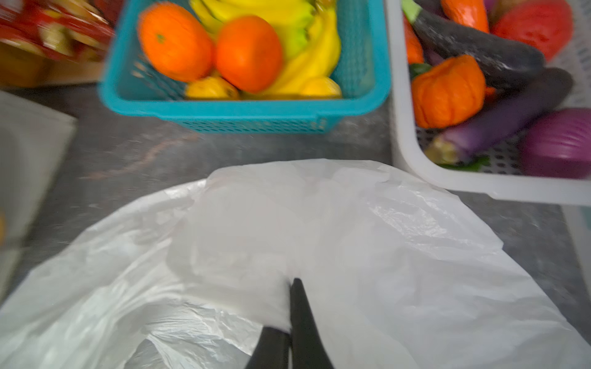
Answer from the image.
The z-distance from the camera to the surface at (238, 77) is 223 mm.
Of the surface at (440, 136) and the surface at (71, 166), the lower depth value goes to the surface at (440, 136).
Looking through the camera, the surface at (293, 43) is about 250 mm away.
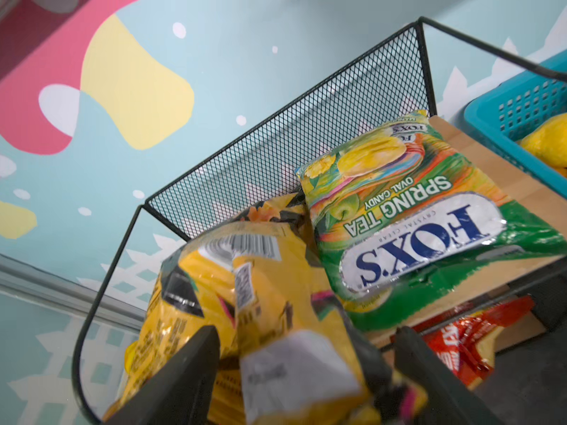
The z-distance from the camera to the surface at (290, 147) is 320 mm.
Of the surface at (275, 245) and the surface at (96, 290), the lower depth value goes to the surface at (275, 245).
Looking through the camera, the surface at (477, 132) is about 287 mm away.
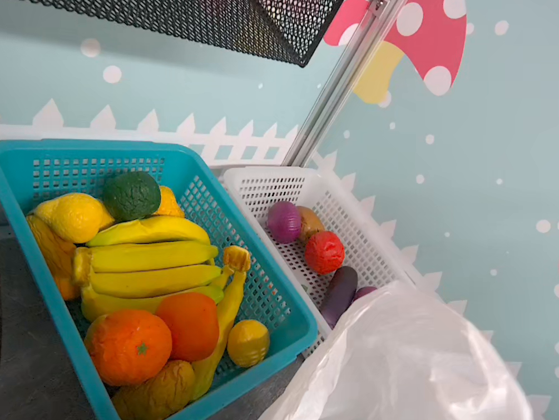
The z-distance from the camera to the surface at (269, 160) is 784 mm.
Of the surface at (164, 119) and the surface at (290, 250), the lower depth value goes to the surface at (164, 119).
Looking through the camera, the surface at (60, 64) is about 438 mm away.
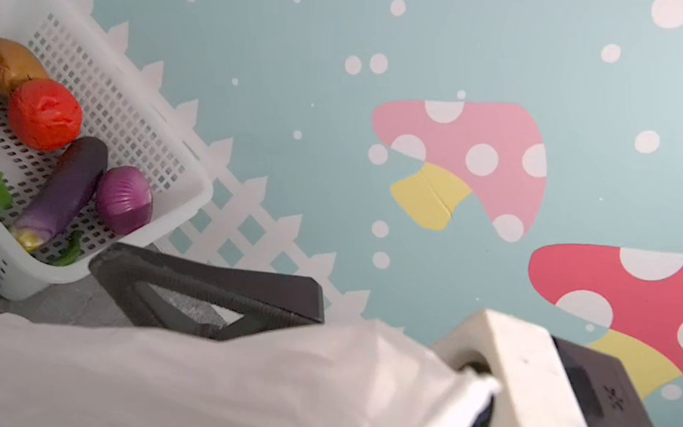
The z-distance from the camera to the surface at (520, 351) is 108 mm.
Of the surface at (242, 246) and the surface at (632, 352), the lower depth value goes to the surface at (632, 352).
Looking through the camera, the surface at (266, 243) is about 622 mm away.
